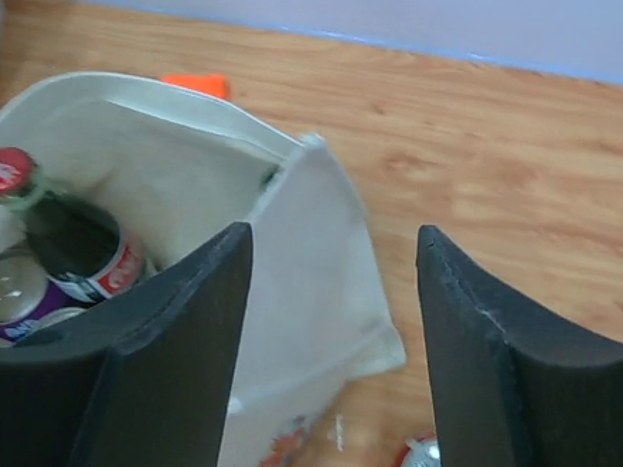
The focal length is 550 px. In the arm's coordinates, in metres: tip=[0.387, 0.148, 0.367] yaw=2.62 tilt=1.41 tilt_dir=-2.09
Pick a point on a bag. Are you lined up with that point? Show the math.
Bag: at (147, 157)
Going straight down, the gripper lands at: (340, 413)
Offset right in the image: about -0.137 m
Offset up in the image: about 0.145 m
Image right, in the arm's axes = (cos(yaw), sin(yaw)) = (cos(2.62), sin(2.62)) = (-0.867, 0.498)
Image up, in the arm's axes = (-sin(yaw), cos(yaw)) = (-0.498, -0.867)
Move = offset right * image right + offset up * image up = -0.137 * (-0.867, 0.498) + 0.145 * (-0.498, -0.867) = (0.047, -0.194) m
Target = tip + move = (0.387, 0.148) + (0.047, -0.194) = (0.434, -0.046) m
Length of the move = sqrt(0.047^2 + (-0.194)^2) = 0.200 m
Lined up (within 0.02 m)? 0.200 >= 0.02, so no
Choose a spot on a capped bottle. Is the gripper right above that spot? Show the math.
Capped bottle: at (71, 234)
Going straight down, the gripper lands at: (340, 413)
Offset right in the image: about -0.161 m
Offset up in the image: about 0.074 m
Image right, in the arm's axes = (cos(yaw), sin(yaw)) = (cos(2.62), sin(2.62)) = (-0.867, 0.498)
Image up, in the arm's axes = (-sin(yaw), cos(yaw)) = (-0.498, -0.867)
Move = offset right * image right + offset up * image up = -0.161 * (-0.867, 0.498) + 0.074 * (-0.498, -0.867) = (0.103, -0.144) m
Target = tip + move = (0.387, 0.148) + (0.103, -0.144) = (0.490, 0.004) m
Length of the move = sqrt(0.103^2 + (-0.144)^2) = 0.177 m
Lined up (within 0.02 m)? 0.177 >= 0.02, so no
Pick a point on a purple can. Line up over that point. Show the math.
Purple can: at (12, 290)
Going straight down, the gripper lands at: (340, 413)
Offset right in the image: about -0.226 m
Offset up in the image: about 0.059 m
Image right, in the arm's axes = (cos(yaw), sin(yaw)) = (cos(2.62), sin(2.62)) = (-0.867, 0.498)
Image up, in the arm's axes = (-sin(yaw), cos(yaw)) = (-0.498, -0.867)
Move = offset right * image right + offset up * image up = -0.226 * (-0.867, 0.498) + 0.059 * (-0.498, -0.867) = (0.167, -0.164) m
Target = tip + move = (0.387, 0.148) + (0.167, -0.164) = (0.554, -0.016) m
Length of the move = sqrt(0.167^2 + (-0.164)^2) = 0.234 m
Lined up before moving (within 0.02 m)? 0.234 >= 0.02, so no
